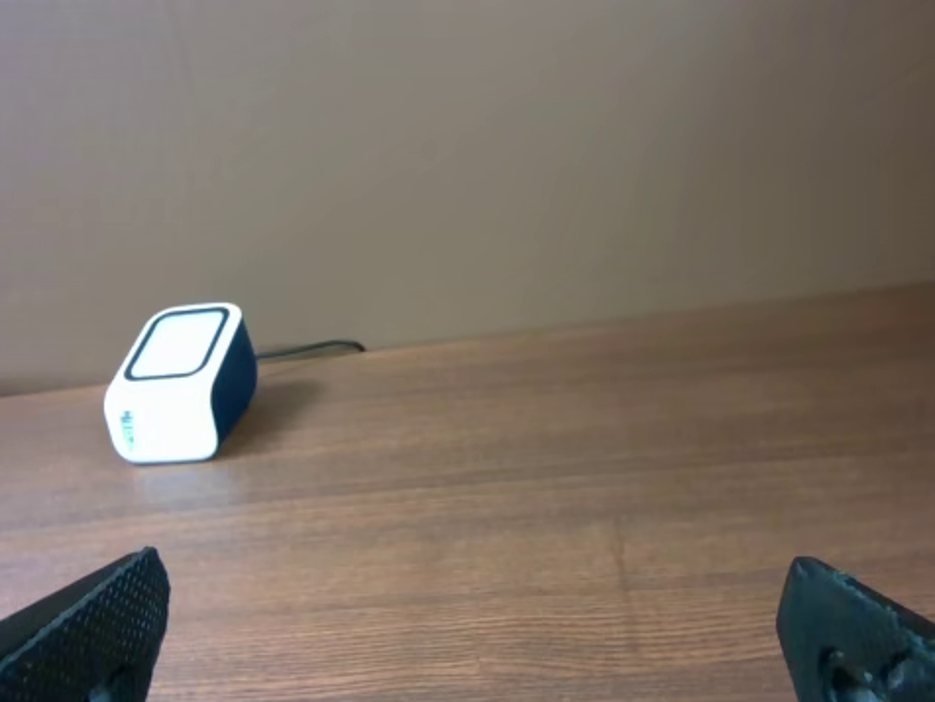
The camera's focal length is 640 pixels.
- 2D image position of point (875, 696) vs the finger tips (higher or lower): lower
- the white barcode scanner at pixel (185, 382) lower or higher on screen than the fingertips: higher
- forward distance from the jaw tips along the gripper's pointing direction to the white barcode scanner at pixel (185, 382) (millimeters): 355
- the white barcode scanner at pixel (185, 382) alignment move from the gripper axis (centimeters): 22.1 left, 15.0 down
